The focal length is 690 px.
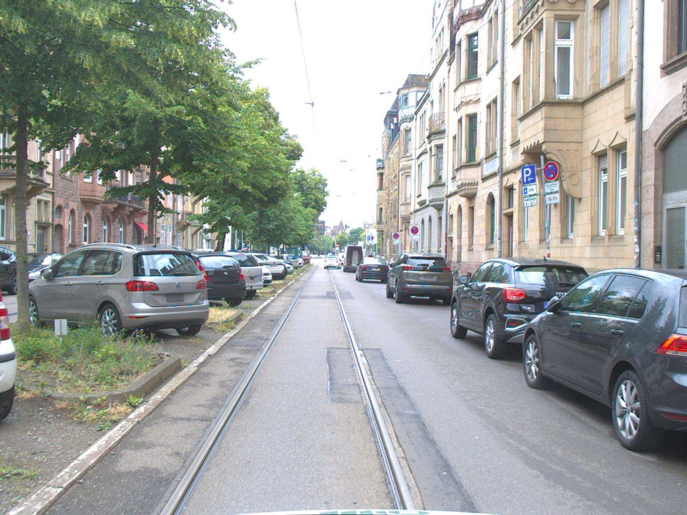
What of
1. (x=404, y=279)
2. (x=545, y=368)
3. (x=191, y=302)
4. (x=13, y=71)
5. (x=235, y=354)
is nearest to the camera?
(x=545, y=368)

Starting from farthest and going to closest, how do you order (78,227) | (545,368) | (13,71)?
(78,227) → (13,71) → (545,368)

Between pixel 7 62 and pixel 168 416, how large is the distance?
587 centimetres

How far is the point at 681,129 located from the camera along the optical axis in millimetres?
13999

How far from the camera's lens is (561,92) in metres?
20.5

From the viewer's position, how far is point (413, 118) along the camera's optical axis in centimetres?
5379

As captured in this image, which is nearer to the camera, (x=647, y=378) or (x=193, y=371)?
(x=647, y=378)

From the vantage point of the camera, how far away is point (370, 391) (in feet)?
25.9

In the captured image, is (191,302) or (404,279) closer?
(191,302)

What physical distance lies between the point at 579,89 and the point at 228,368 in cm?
1362

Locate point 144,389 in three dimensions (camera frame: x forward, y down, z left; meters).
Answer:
(6.94, 1.26, 1.99)

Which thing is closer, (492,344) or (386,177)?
(492,344)

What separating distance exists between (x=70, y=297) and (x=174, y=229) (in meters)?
58.9

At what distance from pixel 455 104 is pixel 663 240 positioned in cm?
1998

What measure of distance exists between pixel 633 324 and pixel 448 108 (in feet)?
112

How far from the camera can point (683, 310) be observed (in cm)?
552

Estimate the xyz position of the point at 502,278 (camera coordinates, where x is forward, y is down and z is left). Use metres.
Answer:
(10.70, 0.31, -2.45)

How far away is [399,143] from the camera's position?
5743cm

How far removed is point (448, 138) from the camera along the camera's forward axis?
38784mm

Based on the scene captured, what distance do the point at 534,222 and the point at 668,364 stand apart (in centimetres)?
1800

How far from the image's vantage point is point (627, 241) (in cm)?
1594

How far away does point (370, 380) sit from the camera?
8323 mm

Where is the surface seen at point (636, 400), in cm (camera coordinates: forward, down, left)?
(582, 114, -245)
